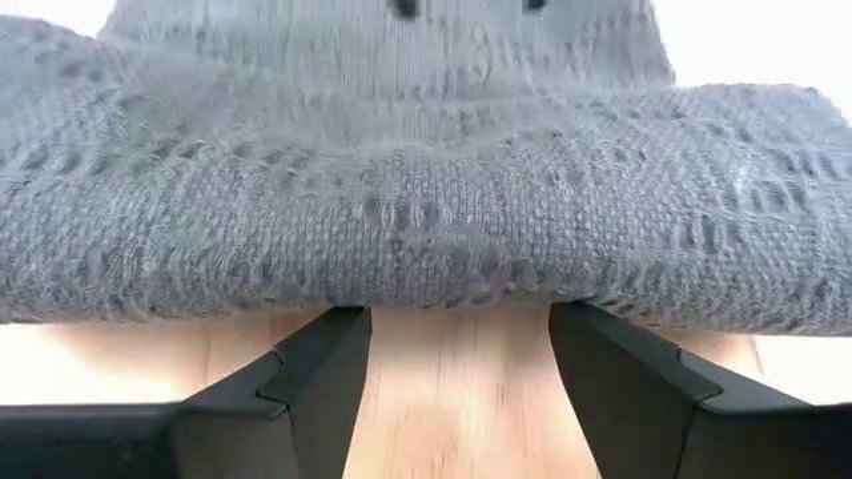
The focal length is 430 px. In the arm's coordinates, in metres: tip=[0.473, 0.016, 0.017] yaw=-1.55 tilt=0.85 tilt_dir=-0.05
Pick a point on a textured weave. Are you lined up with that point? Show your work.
Textured weave: pixel (276, 153)
Where the gripper would land if it went straight down: (466, 315)
Error right in the picture ≈ -0.046 m
Error up in the picture ≈ 0.027 m
Picture right, in the arm's axes = (cos(yaw), sin(yaw)) = (cos(-1.55), sin(-1.55)) = (0.021, -1.000)
Picture up, in the arm's axes = (-sin(yaw), cos(yaw)) = (1.000, 0.021)
Move = error right · picture right + error up · picture up = -0.046 · (0.021, -1.000) + 0.027 · (1.000, 0.021) = (0.026, 0.047) m
Goal = tip + move = (0.473, 0.016) + (0.026, 0.047) = (0.499, 0.063) m
Distance to move = √(0.026² + 0.047²) = 0.054 m
Lined up (within 0.02 m)? 0.054 ≥ 0.02, so no
